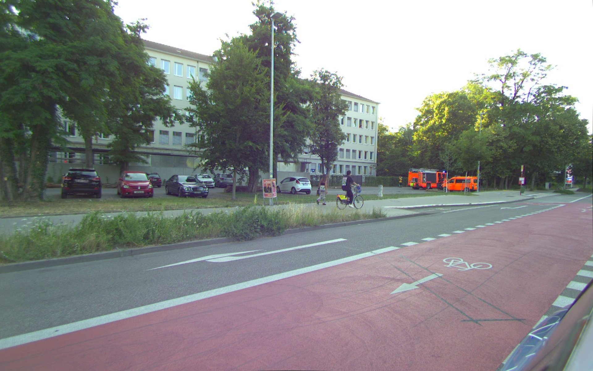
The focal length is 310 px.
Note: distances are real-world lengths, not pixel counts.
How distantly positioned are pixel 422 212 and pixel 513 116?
4266 centimetres

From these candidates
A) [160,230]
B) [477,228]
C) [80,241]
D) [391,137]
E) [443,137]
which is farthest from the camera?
[391,137]

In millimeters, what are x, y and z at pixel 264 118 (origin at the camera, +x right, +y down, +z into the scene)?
(-1441, -3126, 15692)

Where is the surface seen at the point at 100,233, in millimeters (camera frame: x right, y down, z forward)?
(-4135, 1063, 6598)

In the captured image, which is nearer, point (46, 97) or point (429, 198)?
point (46, 97)

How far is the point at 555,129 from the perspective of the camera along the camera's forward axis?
144 ft

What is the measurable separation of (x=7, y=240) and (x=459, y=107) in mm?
62777

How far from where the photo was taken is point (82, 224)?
6.64 metres

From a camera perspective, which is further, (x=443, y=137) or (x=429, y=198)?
(x=443, y=137)

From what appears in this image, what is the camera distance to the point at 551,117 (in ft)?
149

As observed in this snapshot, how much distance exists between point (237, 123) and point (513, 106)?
45.7 metres

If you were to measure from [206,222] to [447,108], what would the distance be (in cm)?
5856

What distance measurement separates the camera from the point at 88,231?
21.7 ft

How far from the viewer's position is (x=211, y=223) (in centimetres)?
801

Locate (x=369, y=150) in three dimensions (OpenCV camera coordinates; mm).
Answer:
(16785, -6539, 66816)

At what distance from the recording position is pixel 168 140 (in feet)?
144

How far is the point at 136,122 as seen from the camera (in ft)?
110

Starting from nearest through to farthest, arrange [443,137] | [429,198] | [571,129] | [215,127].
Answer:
[215,127] → [429,198] → [571,129] → [443,137]

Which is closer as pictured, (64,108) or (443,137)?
(64,108)

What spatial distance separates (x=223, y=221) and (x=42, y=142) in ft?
34.1

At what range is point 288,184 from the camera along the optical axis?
2621 centimetres

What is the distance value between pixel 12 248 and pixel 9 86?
8.34 meters

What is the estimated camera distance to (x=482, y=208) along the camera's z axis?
16934mm
